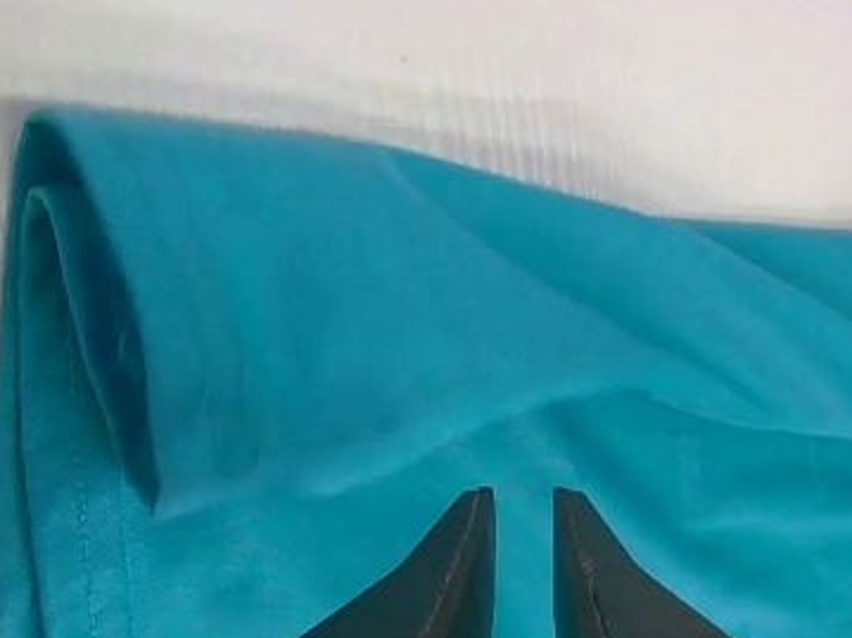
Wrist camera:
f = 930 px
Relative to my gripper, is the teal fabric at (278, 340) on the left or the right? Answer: left
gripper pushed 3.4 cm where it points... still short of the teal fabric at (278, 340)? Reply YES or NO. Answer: YES
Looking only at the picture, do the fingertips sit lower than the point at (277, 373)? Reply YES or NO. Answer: YES
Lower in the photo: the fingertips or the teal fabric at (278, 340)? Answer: the fingertips
